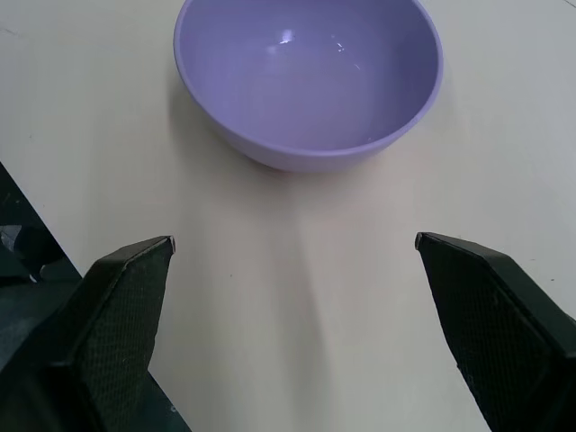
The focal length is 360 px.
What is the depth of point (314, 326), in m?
0.184
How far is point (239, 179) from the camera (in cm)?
21.5
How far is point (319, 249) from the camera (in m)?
0.200
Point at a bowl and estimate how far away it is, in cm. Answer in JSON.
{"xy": [310, 85], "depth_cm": 23.1}
